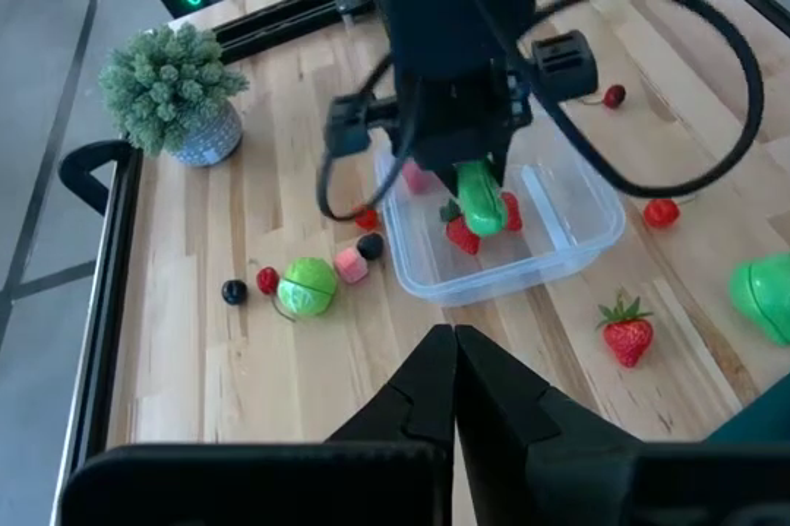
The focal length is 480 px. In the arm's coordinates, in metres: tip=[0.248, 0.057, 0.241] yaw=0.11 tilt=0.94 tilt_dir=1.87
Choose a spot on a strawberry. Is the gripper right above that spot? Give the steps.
Strawberry: pixel (626, 329)
Going straight down, the gripper lands at: (529, 491)
Offset right in the picture ≈ 0.080 m
Offset up in the picture ≈ 0.097 m
Picture right, in the arm's axes = (cos(yaw), sin(yaw)) = (cos(0.11), sin(0.11)) = (0.994, 0.110)
Picture up, in the arm's axes = (-sin(yaw), cos(yaw)) = (-0.110, 0.994)
Move = offset right × picture right + offset up × picture up = 0.080 × (0.994, 0.110) + 0.097 × (-0.110, 0.994) = (0.069, 0.105) m
New position = tip + move = (0.248, 0.057) + (0.069, 0.105) = (0.317, 0.162) m
Length of the move = √(0.069² + 0.105²) = 0.126 m
Lined up (within 0.02 m)? 0.126 ≥ 0.02, so no
